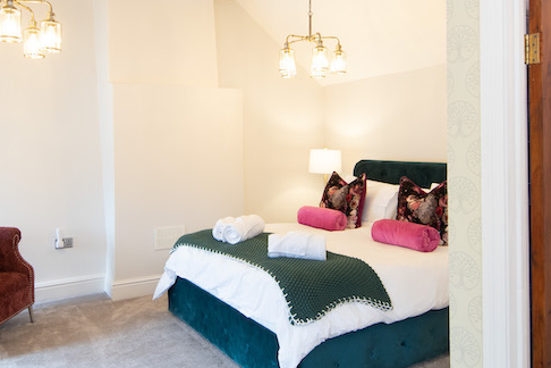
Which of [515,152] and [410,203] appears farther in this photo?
[410,203]

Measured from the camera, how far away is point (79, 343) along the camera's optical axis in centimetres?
332

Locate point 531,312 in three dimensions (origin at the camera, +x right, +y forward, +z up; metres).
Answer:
(0.82, 1.74, -0.41)

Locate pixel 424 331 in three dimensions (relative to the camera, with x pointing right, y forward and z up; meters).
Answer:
(0.85, 3.13, -0.85)

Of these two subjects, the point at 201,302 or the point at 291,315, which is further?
the point at 201,302

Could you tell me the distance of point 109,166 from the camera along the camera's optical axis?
13.6ft

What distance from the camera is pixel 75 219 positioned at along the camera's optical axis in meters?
4.26

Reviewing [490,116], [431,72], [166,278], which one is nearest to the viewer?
[490,116]

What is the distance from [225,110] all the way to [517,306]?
337 centimetres

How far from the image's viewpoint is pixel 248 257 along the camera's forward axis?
300 centimetres

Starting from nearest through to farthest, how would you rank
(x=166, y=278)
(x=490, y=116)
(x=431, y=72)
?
1. (x=490, y=116)
2. (x=166, y=278)
3. (x=431, y=72)

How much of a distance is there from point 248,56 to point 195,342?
3110 millimetres

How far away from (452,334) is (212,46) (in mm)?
3494

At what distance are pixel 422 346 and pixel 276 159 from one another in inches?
111

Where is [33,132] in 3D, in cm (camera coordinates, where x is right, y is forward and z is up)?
(-210, 402, 46)

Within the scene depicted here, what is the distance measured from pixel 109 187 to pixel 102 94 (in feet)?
2.67

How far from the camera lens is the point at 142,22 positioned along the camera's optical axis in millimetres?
4094

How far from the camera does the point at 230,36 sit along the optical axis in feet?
16.9

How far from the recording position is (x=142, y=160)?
4161 millimetres

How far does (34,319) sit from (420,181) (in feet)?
10.8

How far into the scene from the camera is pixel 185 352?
3.22 metres

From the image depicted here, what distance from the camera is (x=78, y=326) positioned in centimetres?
361

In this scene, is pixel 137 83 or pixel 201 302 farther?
pixel 137 83
